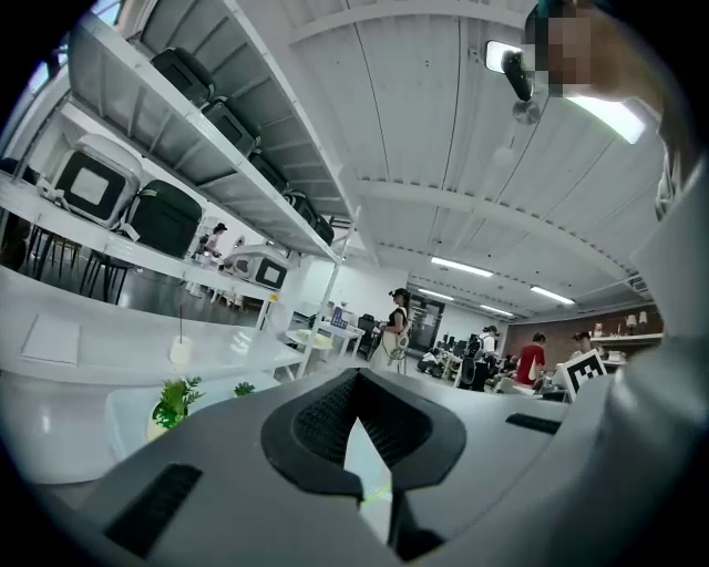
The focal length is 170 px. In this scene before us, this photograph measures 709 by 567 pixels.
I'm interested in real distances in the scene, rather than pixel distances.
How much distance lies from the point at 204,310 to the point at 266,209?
2536mm

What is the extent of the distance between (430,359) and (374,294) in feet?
7.900

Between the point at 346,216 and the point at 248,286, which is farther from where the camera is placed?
the point at 346,216

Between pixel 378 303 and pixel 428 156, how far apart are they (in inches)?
149.28

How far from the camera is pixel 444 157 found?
1475 mm

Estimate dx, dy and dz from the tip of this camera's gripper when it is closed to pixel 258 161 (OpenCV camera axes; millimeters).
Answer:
(-474, -647, 523)

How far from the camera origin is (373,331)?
14.102 ft

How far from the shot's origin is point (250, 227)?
3.786 ft

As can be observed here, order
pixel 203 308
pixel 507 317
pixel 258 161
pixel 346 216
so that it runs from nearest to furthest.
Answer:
1. pixel 258 161
2. pixel 346 216
3. pixel 203 308
4. pixel 507 317

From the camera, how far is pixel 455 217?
2275 mm

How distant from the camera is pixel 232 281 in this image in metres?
0.569

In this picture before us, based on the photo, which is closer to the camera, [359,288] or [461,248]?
[461,248]

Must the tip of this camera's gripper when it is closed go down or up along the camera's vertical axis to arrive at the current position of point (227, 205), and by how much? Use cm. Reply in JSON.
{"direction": "up", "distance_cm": 57.1}

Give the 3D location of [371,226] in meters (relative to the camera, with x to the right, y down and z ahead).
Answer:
(0.357, -1.241, 3.498)

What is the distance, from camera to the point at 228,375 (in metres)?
0.605

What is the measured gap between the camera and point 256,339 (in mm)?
1164

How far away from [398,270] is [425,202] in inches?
112.37

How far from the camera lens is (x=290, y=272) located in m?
1.578

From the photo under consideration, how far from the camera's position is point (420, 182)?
1966 mm

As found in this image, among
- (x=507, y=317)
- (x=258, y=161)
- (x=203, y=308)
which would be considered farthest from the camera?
(x=507, y=317)

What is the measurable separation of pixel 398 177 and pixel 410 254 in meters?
2.163

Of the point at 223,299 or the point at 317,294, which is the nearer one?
the point at 223,299

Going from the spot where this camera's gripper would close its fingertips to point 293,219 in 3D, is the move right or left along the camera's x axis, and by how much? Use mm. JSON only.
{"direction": "left", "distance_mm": 324}

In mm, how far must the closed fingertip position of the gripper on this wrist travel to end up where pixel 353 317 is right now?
4793

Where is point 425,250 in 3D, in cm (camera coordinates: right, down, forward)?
(164.8, -76.4, 367.9)

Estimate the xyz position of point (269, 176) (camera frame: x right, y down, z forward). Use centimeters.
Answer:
(-43.8, -55.0, 71.6)

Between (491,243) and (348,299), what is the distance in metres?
3.831
